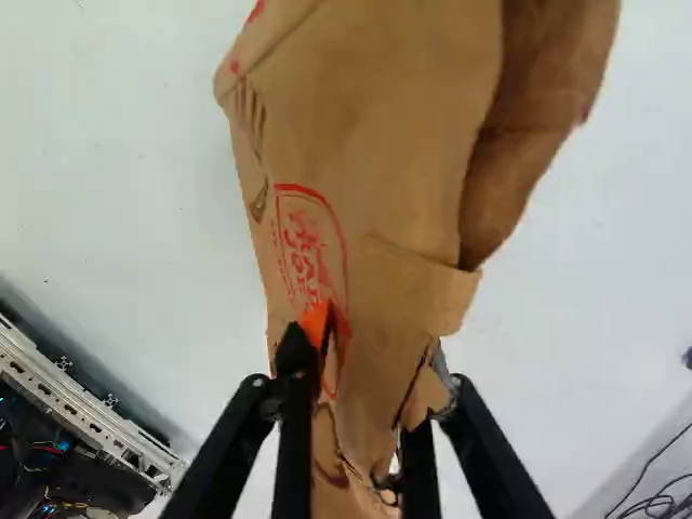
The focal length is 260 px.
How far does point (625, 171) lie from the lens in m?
0.333

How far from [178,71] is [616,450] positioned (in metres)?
1.098

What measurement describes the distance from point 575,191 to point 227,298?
1.720 ft

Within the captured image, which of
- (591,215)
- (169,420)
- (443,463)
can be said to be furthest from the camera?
(443,463)

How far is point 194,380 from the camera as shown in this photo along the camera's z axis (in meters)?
0.474

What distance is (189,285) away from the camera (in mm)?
394

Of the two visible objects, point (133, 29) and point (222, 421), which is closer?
point (222, 421)

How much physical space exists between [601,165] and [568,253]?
123mm

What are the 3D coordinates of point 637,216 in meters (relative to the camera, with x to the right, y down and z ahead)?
(0.404, -0.076, 0.358)

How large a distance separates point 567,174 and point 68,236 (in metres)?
0.693

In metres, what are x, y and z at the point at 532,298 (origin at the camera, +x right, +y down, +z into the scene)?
(0.283, 0.047, 0.411)

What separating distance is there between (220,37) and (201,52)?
26 millimetres

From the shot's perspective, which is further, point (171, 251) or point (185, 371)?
point (185, 371)

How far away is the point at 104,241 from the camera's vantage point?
1.190 feet

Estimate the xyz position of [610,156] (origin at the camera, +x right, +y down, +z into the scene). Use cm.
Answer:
(33.0, -14.7, 32.5)

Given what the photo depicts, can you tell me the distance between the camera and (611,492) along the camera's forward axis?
674 millimetres

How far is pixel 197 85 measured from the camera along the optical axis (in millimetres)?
290

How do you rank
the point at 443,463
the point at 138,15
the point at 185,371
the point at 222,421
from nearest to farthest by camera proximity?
the point at 222,421, the point at 138,15, the point at 185,371, the point at 443,463

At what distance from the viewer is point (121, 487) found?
425 mm

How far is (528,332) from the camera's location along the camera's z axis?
17.26 inches

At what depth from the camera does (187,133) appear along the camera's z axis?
0.309 m

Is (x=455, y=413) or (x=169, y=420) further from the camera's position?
(x=169, y=420)

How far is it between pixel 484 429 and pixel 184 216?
402mm
